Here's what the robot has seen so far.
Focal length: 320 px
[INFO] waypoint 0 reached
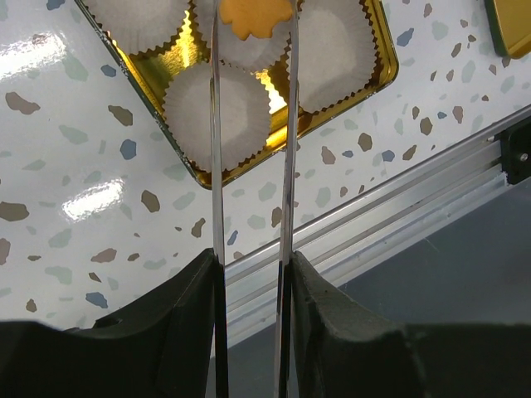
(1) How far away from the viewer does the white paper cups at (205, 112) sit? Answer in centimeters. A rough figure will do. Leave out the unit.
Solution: 23
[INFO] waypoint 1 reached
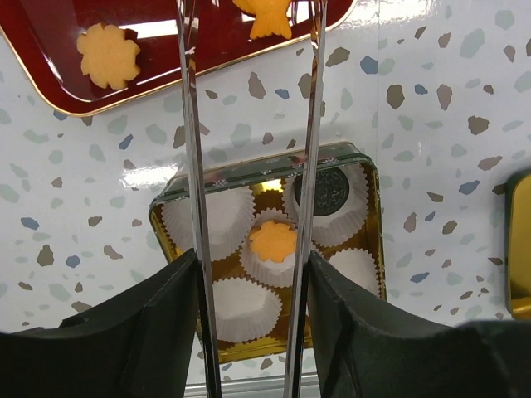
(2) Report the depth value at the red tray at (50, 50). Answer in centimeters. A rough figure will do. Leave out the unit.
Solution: 24
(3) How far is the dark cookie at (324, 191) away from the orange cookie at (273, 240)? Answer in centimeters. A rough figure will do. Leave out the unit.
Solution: 6
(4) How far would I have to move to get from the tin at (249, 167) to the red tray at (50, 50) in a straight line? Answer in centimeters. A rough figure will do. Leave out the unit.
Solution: 17
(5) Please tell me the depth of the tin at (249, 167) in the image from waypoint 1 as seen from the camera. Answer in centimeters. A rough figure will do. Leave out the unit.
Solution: 25
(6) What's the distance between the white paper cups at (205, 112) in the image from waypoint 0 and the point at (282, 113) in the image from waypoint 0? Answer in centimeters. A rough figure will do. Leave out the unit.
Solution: 6
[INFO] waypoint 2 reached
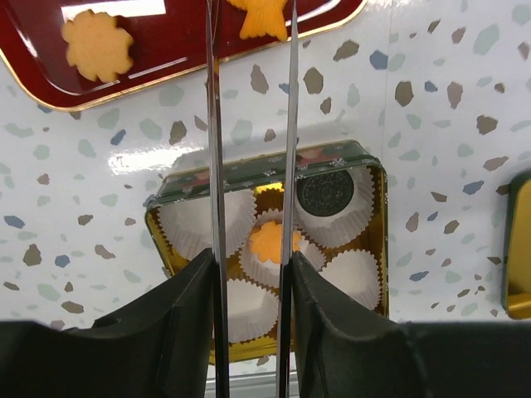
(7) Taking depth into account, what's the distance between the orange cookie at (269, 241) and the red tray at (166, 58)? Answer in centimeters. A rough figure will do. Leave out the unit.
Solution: 16
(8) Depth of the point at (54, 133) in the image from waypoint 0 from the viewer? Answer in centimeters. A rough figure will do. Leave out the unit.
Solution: 23
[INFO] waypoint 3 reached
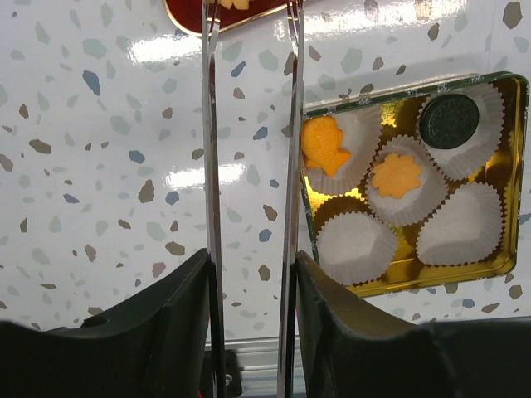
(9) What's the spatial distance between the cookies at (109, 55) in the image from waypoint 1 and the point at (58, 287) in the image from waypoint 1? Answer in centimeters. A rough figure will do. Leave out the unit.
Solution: 24
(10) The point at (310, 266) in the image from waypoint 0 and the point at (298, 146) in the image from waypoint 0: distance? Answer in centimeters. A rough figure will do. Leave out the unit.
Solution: 19
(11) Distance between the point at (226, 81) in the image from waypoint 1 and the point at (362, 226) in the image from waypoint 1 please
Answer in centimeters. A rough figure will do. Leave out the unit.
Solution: 16
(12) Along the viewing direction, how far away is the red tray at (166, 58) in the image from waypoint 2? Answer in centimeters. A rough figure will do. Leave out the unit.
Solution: 22
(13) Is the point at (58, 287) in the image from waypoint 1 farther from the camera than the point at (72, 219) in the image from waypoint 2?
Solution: yes
